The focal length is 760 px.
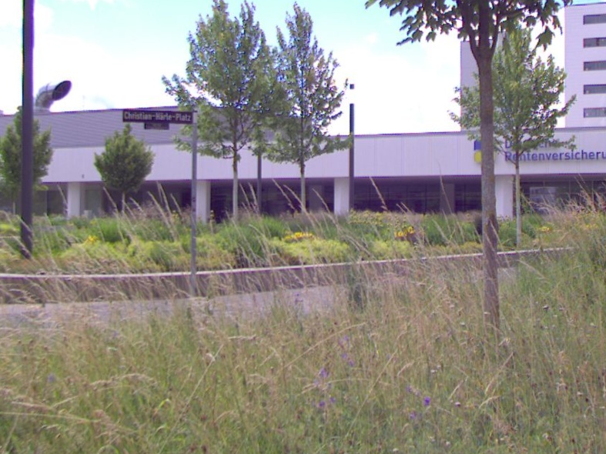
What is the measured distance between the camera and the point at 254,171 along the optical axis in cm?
4778

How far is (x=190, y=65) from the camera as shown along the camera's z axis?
21.5 meters

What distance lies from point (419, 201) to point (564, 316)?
2327 inches

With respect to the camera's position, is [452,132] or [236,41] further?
[452,132]

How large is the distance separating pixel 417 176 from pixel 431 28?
42224mm

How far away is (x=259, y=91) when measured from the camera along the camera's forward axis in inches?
775

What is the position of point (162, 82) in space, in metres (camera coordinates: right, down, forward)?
(-3.63, -3.65, 20.15)

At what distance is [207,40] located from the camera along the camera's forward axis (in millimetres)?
19942

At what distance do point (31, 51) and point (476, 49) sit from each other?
1029cm

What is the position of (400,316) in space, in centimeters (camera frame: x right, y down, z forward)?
(90, 78, 693)

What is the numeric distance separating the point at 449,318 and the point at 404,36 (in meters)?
2.35

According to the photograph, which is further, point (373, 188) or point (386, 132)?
point (373, 188)

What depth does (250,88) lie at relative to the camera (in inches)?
770

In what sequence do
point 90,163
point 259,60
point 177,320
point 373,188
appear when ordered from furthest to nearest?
point 373,188 > point 90,163 > point 259,60 > point 177,320

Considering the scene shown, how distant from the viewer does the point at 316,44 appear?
23526mm

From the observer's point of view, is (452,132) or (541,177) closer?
(452,132)

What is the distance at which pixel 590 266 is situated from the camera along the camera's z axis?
7685mm

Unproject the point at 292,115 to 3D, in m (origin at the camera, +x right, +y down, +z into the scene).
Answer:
(-0.32, -3.33, 23.54)

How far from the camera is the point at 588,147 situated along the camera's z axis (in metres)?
40.5

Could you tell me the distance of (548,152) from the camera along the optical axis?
135 feet

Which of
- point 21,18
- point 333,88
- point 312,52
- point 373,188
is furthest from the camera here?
point 373,188

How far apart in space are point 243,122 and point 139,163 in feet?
75.3

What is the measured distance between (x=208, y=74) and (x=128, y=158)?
77.6ft
